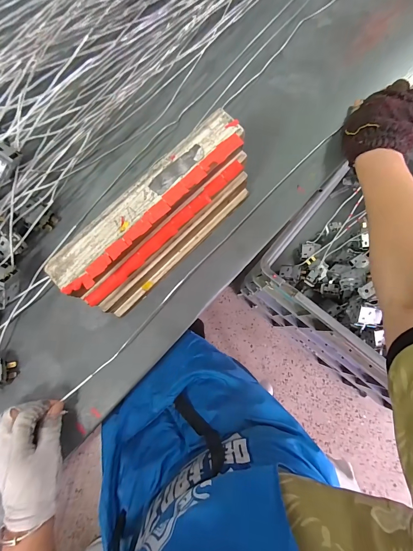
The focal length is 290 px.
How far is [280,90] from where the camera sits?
45.2 cm

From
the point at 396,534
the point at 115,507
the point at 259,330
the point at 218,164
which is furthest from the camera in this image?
the point at 259,330

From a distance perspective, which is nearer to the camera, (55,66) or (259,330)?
(55,66)

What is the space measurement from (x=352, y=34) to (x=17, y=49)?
0.50 meters

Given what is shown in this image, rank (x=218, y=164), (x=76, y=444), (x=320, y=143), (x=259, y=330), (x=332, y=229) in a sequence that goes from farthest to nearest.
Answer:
(x=259, y=330) > (x=332, y=229) > (x=320, y=143) > (x=76, y=444) > (x=218, y=164)

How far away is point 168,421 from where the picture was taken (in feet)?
1.83

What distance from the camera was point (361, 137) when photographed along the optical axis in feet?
1.25

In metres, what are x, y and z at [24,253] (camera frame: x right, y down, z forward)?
(-0.257, -0.032, 0.403)

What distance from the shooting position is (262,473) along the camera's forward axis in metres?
0.28

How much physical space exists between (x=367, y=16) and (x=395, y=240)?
0.42m

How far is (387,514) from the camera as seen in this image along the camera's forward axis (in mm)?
195

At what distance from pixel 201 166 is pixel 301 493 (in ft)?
1.03

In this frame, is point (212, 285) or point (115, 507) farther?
point (115, 507)

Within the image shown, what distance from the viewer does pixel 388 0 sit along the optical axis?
0.47m

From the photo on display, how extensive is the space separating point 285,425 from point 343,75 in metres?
0.57

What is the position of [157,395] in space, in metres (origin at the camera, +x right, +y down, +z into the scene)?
(-0.102, 0.248, 0.593)

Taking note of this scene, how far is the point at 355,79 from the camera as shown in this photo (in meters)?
0.45

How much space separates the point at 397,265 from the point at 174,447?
1.533 feet

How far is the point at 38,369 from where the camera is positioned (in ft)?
1.27

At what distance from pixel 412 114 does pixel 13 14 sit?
0.56 m

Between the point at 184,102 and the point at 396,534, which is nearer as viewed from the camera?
the point at 396,534

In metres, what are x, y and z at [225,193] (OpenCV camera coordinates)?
(0.025, -0.105, 0.369)

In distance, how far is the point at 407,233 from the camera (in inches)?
11.79
